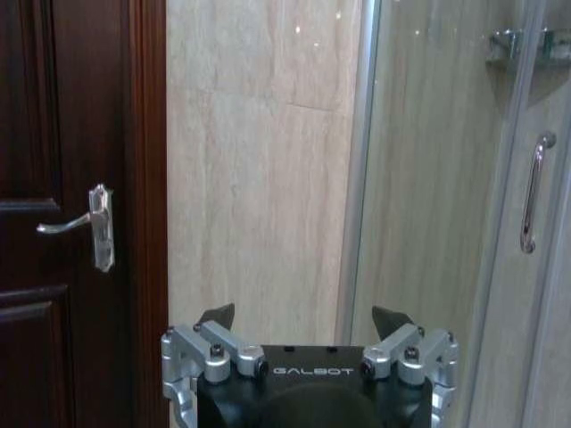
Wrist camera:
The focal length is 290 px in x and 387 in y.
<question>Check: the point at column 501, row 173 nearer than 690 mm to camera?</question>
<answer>yes</answer>
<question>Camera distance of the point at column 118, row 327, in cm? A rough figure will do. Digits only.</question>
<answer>68</answer>
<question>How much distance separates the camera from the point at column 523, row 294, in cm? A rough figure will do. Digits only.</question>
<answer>53</answer>
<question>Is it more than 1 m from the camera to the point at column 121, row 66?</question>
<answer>no</answer>
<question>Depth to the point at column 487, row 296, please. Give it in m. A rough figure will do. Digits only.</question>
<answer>0.57</answer>
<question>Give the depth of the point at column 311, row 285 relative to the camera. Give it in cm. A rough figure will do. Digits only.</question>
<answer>83</answer>
